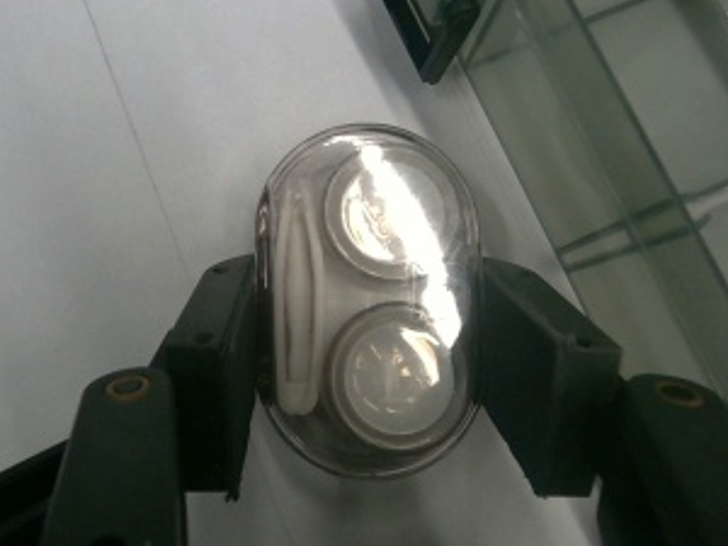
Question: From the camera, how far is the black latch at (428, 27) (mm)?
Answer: 104 millimeters

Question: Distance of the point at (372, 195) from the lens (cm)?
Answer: 8.4 centimeters

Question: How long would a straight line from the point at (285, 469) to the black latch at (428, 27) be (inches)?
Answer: 3.6 inches

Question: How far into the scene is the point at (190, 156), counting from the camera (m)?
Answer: 0.114 meters

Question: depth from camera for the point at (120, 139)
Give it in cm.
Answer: 11.3 centimeters

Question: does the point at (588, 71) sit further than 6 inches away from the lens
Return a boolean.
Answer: False

